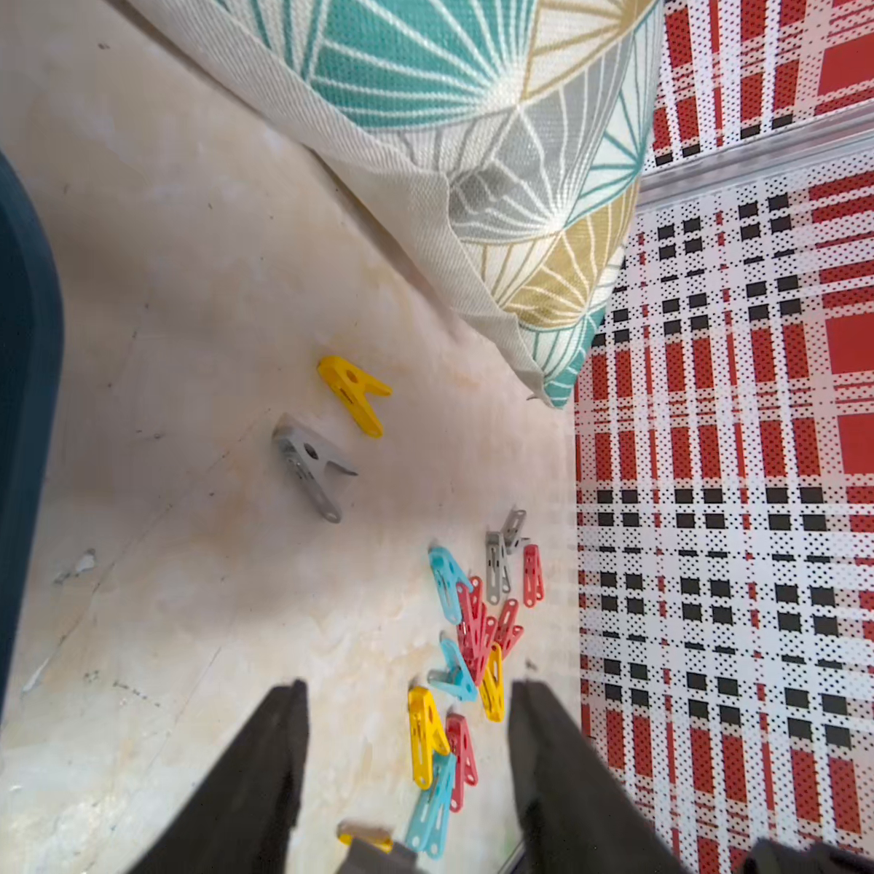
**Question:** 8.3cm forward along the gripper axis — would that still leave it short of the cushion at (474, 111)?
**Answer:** yes

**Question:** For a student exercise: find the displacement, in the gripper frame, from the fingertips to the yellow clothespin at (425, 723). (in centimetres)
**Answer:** 1.2cm to the right, then 20.7cm down, then 13.8cm forward

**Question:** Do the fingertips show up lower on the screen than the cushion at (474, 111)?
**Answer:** yes

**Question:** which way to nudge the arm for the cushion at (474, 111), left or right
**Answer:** right

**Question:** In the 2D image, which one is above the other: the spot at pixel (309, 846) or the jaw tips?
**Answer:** the jaw tips

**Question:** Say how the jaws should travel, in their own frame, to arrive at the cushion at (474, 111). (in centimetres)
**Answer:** 2.3cm to the right, then 10.4cm up, then 13.3cm forward

